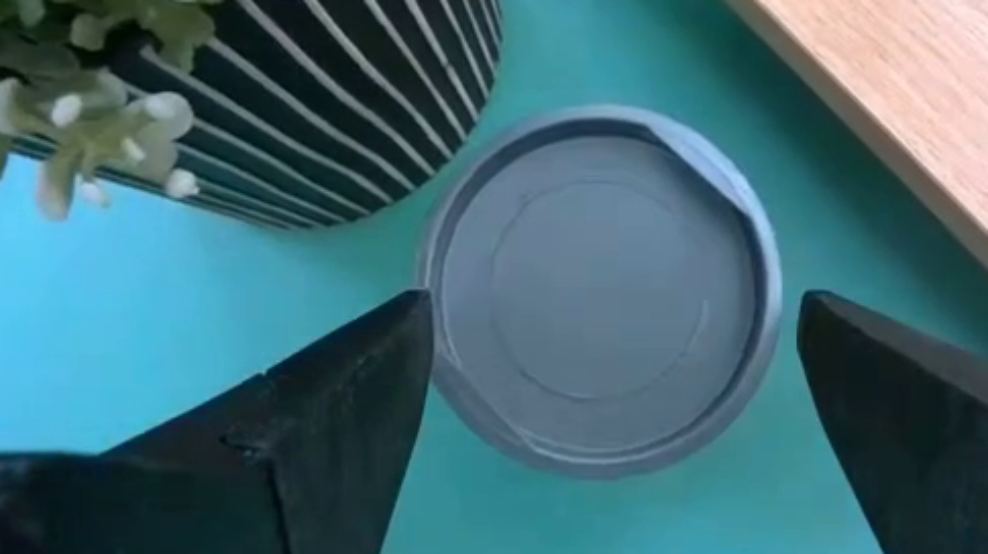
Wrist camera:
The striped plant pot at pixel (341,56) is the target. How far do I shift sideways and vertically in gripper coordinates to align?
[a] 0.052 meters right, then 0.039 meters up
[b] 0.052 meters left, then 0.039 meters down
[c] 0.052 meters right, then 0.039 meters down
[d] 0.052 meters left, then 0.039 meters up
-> [d]
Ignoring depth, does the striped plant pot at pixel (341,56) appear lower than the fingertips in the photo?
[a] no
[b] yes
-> [a]
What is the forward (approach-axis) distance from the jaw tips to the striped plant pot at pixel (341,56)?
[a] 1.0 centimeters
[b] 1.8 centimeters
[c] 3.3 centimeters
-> [c]
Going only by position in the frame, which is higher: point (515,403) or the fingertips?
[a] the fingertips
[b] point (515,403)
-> [a]
